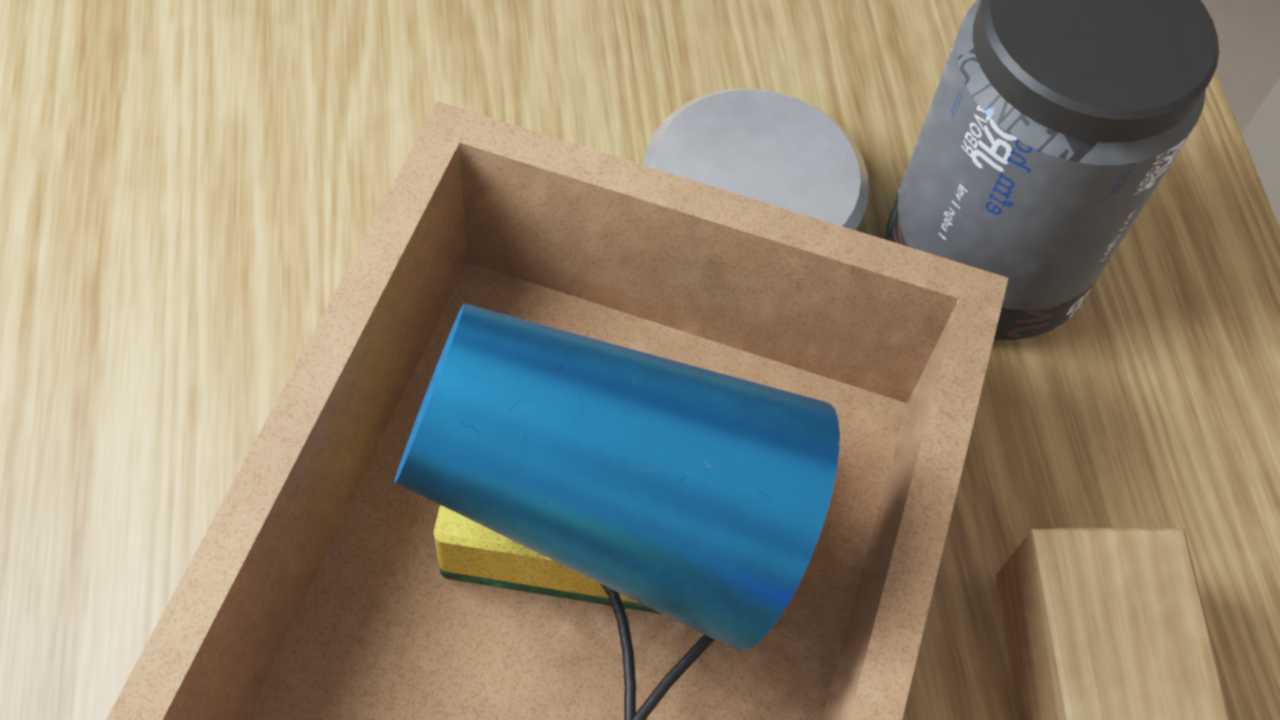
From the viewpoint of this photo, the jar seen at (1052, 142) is 17.3 in away.
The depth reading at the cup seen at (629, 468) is 14.7 in.
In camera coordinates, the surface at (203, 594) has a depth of 15.4 in.
